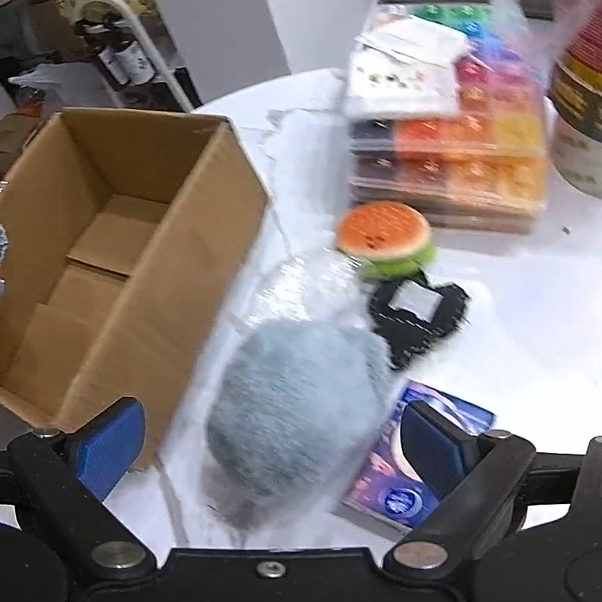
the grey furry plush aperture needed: 77 millimeters
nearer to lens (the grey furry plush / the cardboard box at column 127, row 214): the grey furry plush
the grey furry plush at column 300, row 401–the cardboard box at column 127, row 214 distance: 252 millimeters
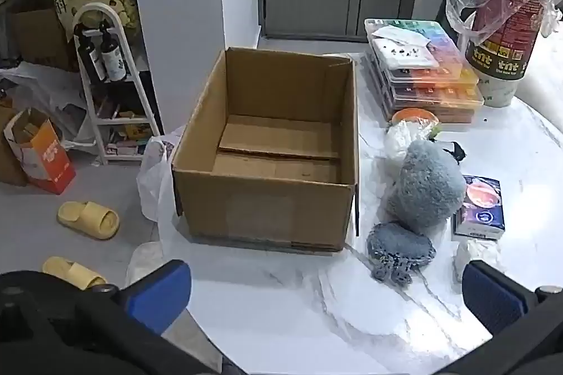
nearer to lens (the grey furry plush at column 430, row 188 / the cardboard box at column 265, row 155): the grey furry plush
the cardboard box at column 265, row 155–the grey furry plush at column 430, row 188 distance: 199 millimeters
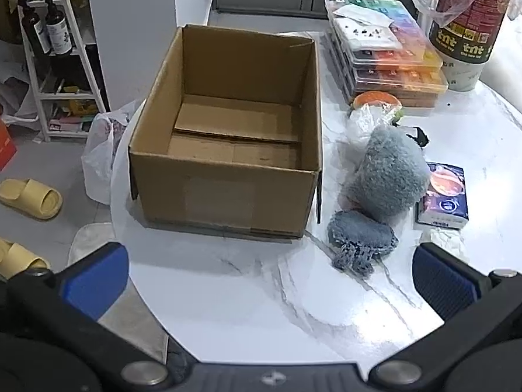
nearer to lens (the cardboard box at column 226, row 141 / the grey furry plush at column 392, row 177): the grey furry plush
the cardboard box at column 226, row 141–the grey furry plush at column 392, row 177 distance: 193 millimeters
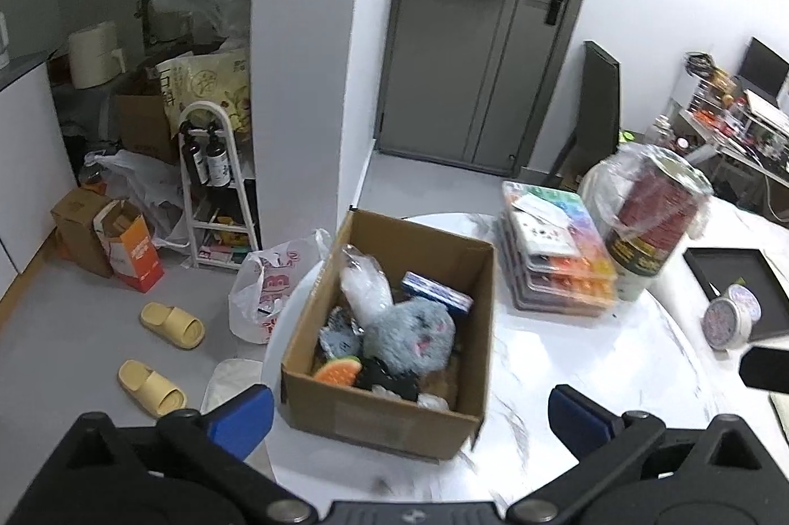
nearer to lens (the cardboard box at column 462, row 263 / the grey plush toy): the grey plush toy
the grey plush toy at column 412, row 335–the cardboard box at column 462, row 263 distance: 116 millimeters
